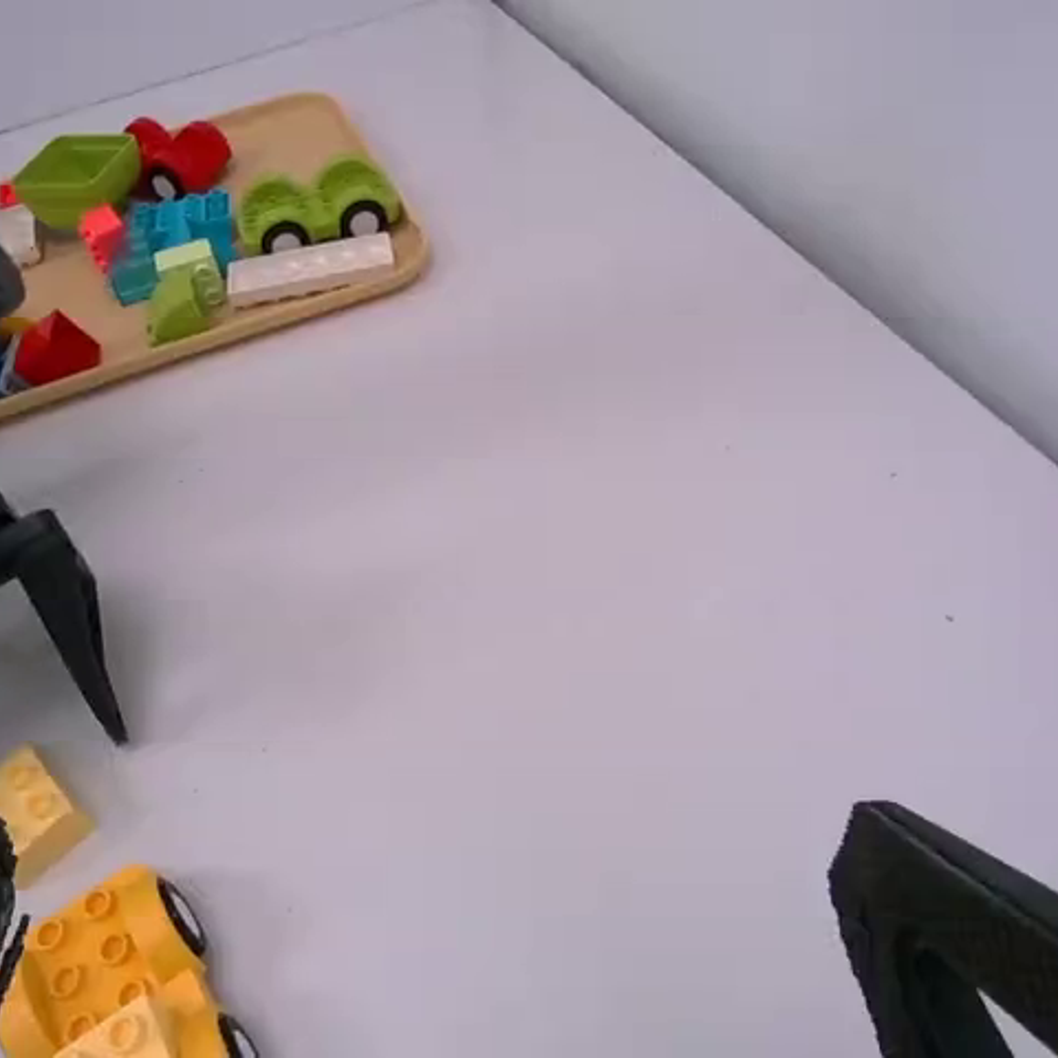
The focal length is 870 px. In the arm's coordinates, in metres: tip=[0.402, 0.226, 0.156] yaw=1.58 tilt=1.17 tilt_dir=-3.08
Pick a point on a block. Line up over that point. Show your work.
Block: at (47, 825)
Going straight down, the gripper lands: below the picture
Offset right in the picture: about -0.156 m
Offset up in the picture: about 0.084 m
Picture right, in the arm's axes = (cos(yaw), sin(yaw)) = (cos(1.58), sin(1.58)) = (-0.009, 1.000)
Picture up, in the arm's axes = (-sin(yaw), cos(yaw)) = (-1.000, -0.009)
Move = offset right * picture right + offset up * picture up = -0.156 * (-0.009, 1.000) + 0.084 * (-1.000, -0.009) = (-0.083, -0.157) m
Goal = tip + move = (0.402, 0.226) + (-0.083, -0.157) = (0.319, 0.069) m
Distance to move = sqrt((-0.083)^2 + (-0.157)^2) = 0.178 m
Lined up to begin with (within 0.02 m)? 0.178 >= 0.02, so no
